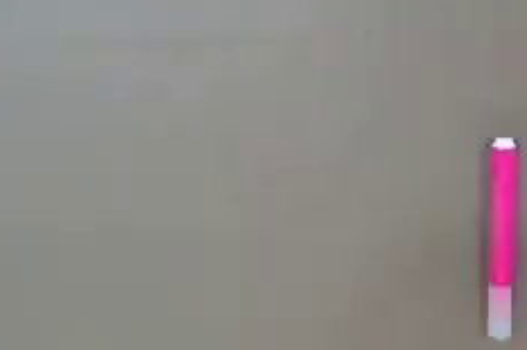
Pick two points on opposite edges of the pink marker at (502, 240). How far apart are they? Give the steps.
Actual size ≈ 13.4 cm
Endpoints: (500, 339), (505, 139)
Size in the image = √((505 - 500)² + (339 - 139)²) = 200 px
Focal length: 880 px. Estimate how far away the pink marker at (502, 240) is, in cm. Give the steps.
Distance = focal length · actual size / size in the image = 880 · 13.4 / 200 = 59.0 cm
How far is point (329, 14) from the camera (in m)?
0.56
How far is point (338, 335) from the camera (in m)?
0.59
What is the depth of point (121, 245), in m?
0.58
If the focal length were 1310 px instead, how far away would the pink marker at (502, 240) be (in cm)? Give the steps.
Distance = focal length · actual size / size in the image = 1310 · 13.4 / 200 = 87.8 cm
